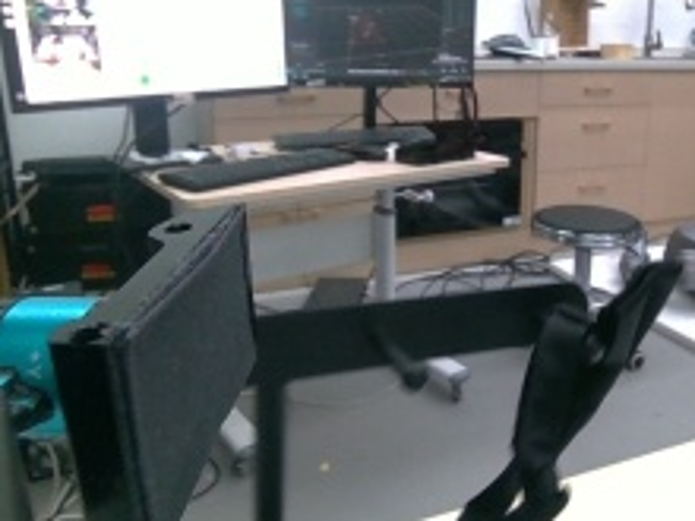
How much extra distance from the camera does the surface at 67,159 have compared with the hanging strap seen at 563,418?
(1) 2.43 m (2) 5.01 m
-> 1
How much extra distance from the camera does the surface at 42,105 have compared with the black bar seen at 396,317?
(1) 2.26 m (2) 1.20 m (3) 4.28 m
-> 2
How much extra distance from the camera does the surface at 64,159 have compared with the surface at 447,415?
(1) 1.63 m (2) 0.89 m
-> 2
